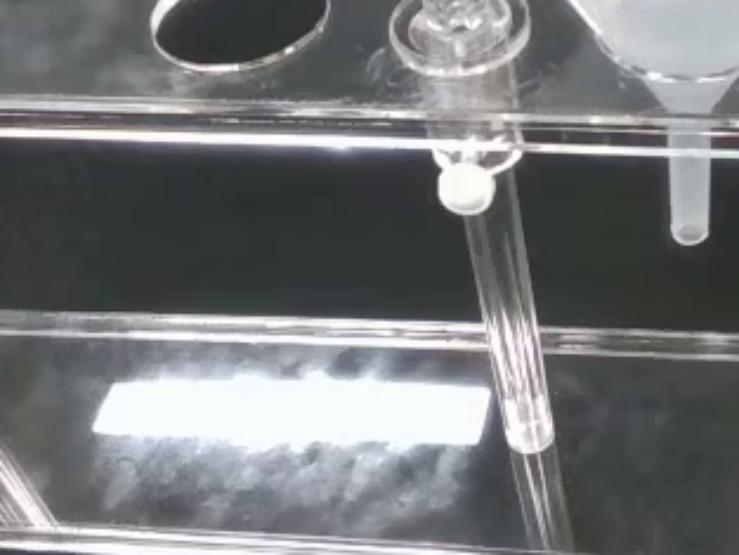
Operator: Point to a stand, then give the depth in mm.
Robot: (291,433), 498mm
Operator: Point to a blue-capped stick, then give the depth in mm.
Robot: No blue-capped stick in view, so I can't say.
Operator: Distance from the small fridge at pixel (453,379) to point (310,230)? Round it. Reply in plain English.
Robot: I don't see the small fridge anywhere in the frame.
